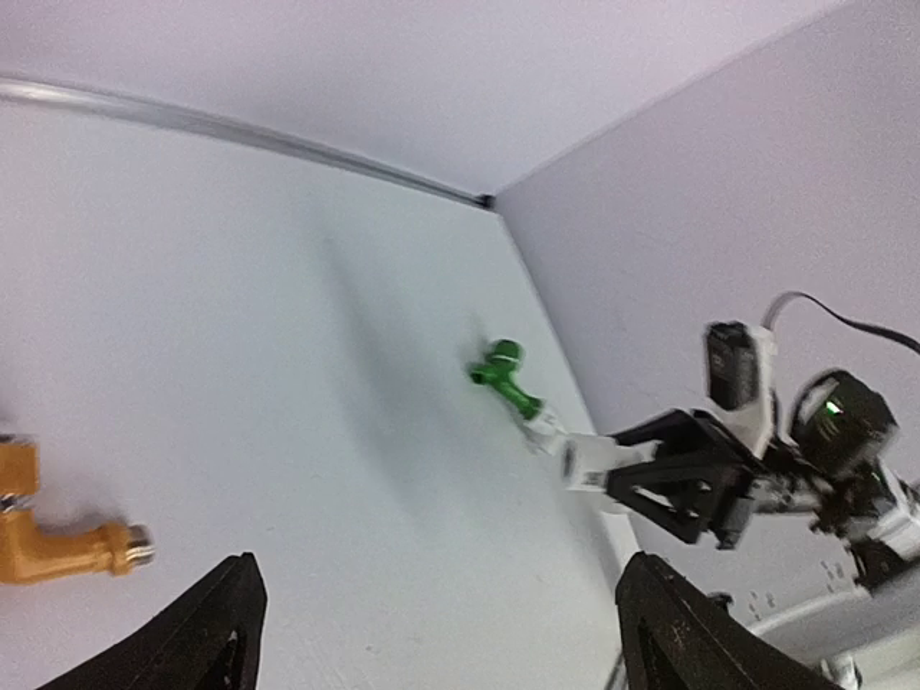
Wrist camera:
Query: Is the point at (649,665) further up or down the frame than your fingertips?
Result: The point at (649,665) is further down in the frame.
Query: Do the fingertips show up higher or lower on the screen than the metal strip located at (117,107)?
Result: The fingertips are lower in the camera image.
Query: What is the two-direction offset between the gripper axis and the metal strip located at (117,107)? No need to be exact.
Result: The gripper should go 0.26 m to the left and 0.12 m up.
